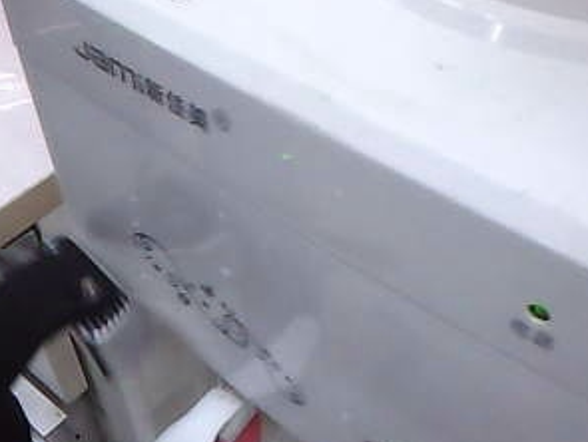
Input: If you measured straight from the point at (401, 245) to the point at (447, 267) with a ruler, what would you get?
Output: 0.013m.
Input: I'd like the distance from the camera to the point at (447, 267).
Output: 0.212m.
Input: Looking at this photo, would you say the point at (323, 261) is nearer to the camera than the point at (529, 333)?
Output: No.
